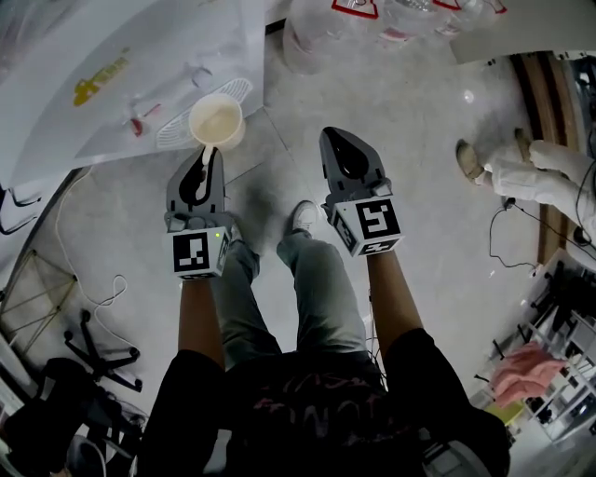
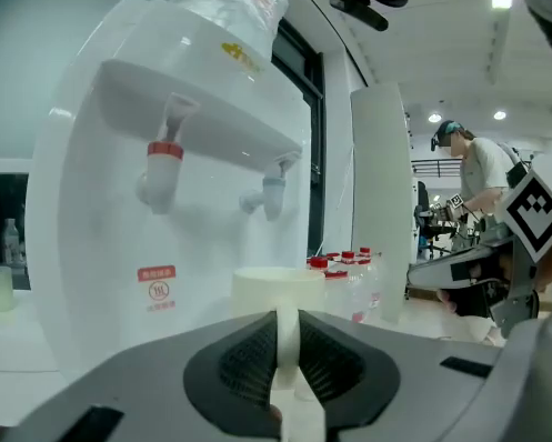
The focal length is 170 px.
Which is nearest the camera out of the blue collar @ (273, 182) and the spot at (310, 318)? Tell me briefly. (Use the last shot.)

Pretty sure it's the spot at (310, 318).

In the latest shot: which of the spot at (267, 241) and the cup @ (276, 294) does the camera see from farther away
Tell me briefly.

The spot at (267, 241) is the more distant one.

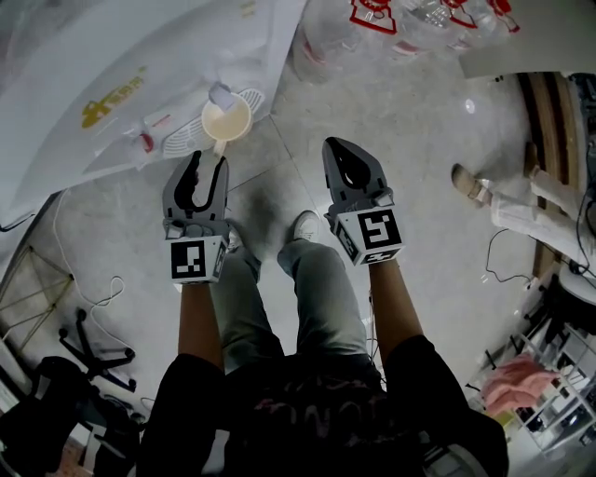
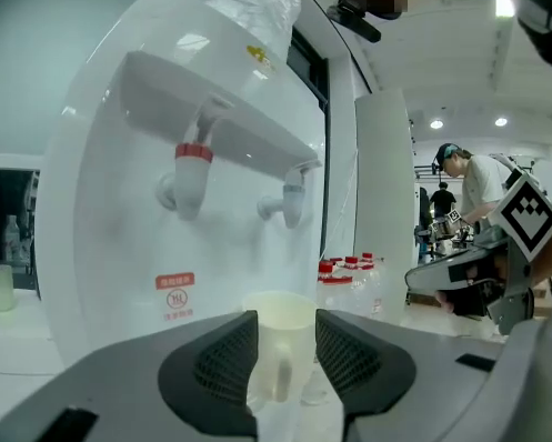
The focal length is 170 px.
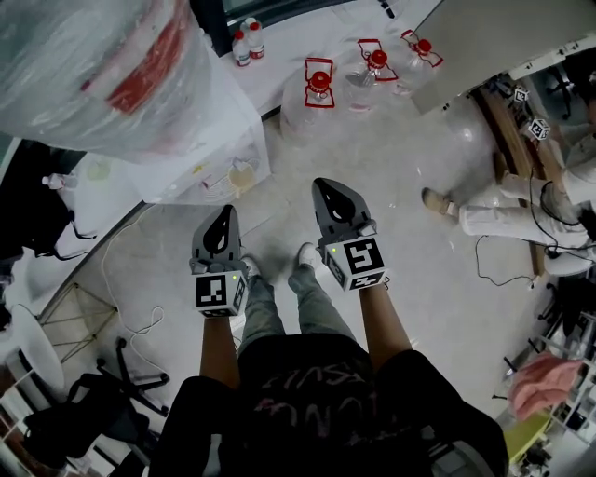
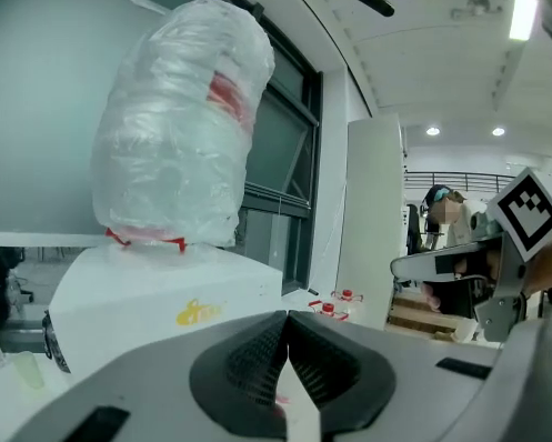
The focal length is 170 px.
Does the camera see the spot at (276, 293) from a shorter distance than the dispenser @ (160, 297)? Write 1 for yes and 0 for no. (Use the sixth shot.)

0

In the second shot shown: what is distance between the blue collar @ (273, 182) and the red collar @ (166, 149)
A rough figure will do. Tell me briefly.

About 10 cm apart.

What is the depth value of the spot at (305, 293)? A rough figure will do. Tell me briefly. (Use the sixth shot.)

Roughly 132 cm.

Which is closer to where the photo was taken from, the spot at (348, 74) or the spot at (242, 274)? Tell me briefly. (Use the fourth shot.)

the spot at (242, 274)

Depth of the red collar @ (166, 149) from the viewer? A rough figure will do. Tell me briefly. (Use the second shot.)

Roughly 9 cm from the viewpoint.

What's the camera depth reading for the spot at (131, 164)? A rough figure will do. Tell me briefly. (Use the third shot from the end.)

10 cm, roughly.

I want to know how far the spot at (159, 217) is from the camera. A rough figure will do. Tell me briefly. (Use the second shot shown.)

13 cm from the camera.

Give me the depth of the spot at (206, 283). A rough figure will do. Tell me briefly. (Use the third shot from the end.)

That's 15 cm.

